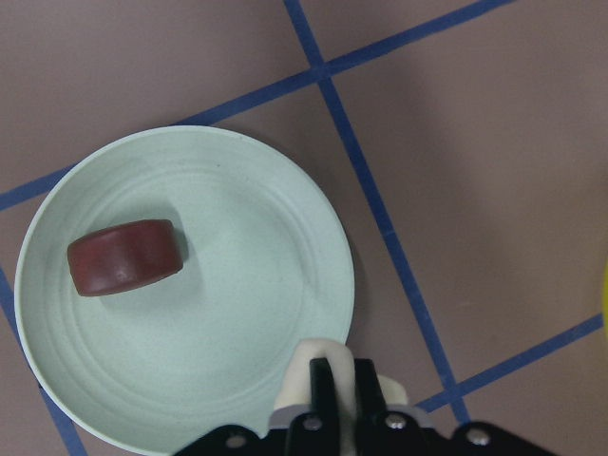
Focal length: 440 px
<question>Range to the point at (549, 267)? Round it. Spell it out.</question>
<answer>Thirty-one centimetres.</answer>
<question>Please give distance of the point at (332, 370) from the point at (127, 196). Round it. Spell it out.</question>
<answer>Nineteen centimetres.</answer>
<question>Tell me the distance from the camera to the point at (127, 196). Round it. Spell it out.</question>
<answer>Twenty-eight centimetres.</answer>
